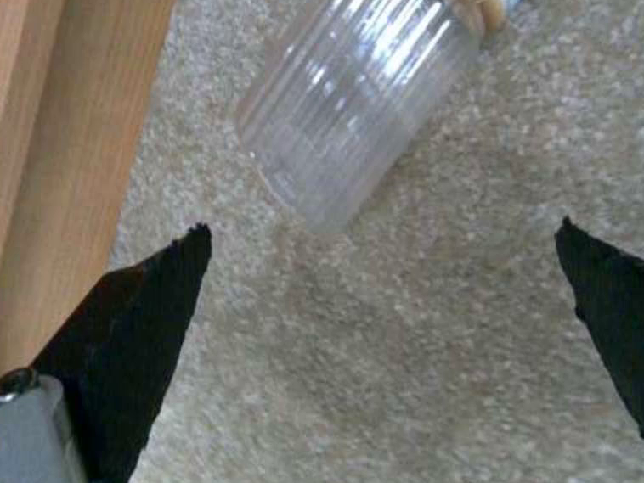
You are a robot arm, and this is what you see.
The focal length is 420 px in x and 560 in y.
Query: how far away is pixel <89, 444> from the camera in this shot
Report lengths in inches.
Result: 2.9 in
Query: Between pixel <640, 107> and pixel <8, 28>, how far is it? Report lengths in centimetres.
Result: 25.0 cm
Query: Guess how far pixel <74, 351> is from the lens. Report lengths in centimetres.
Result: 7.7 cm
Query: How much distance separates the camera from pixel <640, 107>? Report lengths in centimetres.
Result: 12.8 cm
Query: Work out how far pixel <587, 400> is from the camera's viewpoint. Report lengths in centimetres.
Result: 12.9 cm
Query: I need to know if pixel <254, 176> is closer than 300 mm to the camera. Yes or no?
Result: yes
